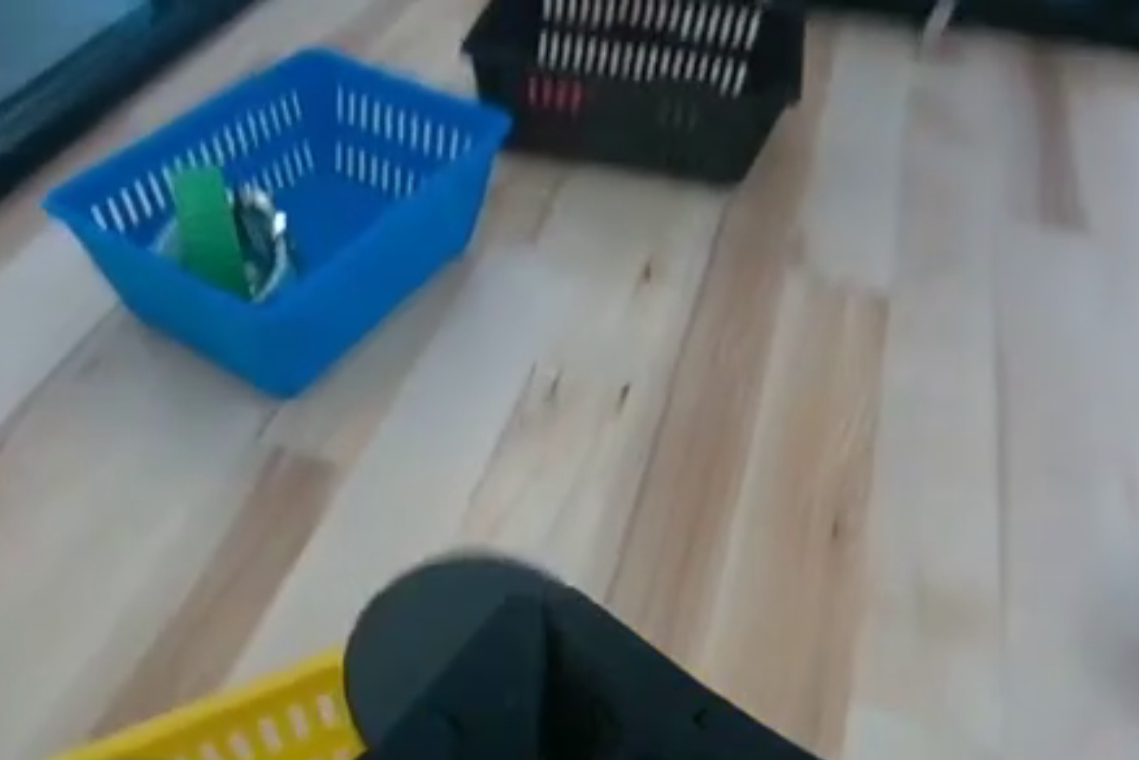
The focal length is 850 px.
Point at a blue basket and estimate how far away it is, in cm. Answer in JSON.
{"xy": [367, 147], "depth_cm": 38.7}
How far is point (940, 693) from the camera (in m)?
0.251
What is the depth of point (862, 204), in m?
0.408
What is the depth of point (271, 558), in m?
0.277
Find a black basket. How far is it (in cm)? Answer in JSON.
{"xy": [638, 81], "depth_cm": 37.4}
